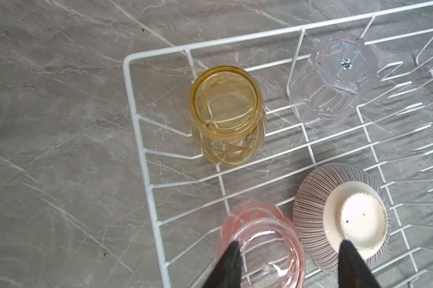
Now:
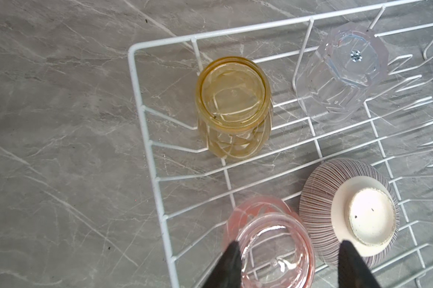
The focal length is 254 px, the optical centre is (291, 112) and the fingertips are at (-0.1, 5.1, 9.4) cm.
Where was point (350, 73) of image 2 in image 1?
[340, 81]
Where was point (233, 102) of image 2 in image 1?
[226, 109]
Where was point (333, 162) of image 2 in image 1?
[326, 167]
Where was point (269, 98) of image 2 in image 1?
[261, 105]
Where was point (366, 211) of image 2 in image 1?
[357, 216]
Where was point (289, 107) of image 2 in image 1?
[283, 114]
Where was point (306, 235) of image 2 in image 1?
[297, 240]
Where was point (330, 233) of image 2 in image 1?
[322, 238]
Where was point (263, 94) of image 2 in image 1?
[255, 101]
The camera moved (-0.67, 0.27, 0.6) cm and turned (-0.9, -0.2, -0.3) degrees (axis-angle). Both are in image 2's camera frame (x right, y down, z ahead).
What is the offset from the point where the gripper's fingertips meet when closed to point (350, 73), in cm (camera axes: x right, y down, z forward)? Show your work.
In image 1: (340, 81)
Lens distortion: small
Without the rotation = (340, 81) rotated by (0.9, 0.2, 0.3) degrees = (341, 77)
Shift in x = 341 - 350 = -9 px, too small to triangulate
Estimated depth ≈ 23.9 cm
Right of the camera ≈ 5.6 cm
Down from the camera ≈ -3.4 cm
From the fingertips = (right, down, depth) - fingertips = (5.6, -3.4, 23.9) - (-0.1, 5.1, 9.4) = (5.7, -8.5, 14.5) cm
Is that point where the fingertips would close? no
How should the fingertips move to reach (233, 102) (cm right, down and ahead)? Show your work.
In image 1: (226, 109)
Lens distortion: small
Without the rotation = (226, 109) rotated by (0.9, 0.2, 0.3) degrees = (227, 105)
Shift in x = 227 - 233 = -6 px, too small to triangulate
Estimated depth ≈ 20.6 cm
Right of the camera = (x - centre x) × depth / focal length = (233 - 291) × 20.6 / 254 = -4.7 cm
Down from the camera = (y - centre y) × depth / focal length = (102 - 112) × 20.6 / 254 = -0.8 cm
From the fingertips = (right, down, depth) - fingertips = (-4.7, -0.8, 20.6) - (-0.1, 5.1, 9.4) = (-4.6, -5.9, 11.2) cm
Is that point where the fingertips would close? no
